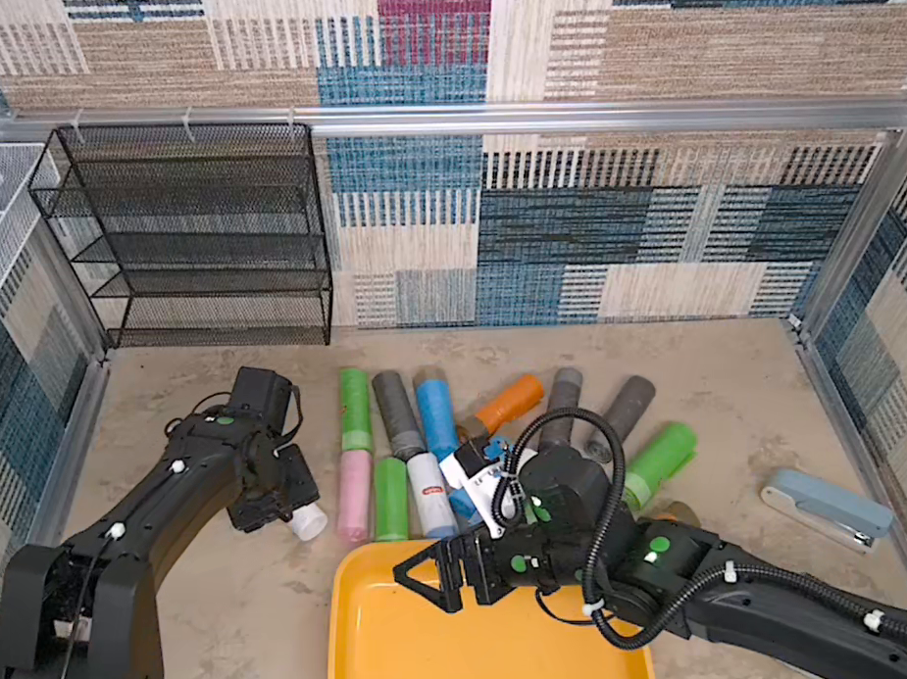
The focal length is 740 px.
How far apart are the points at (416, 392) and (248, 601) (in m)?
0.388
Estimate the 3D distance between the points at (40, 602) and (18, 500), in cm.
64.7
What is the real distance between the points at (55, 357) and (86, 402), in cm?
9.3
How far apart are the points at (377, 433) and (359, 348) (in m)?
0.187
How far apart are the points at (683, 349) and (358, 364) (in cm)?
53.0
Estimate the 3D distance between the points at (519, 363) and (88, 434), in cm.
67.4
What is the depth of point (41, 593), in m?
0.477
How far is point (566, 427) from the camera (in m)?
1.065
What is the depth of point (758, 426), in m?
1.109
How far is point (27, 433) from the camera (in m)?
1.064
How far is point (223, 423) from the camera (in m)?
0.684
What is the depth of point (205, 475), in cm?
61.5
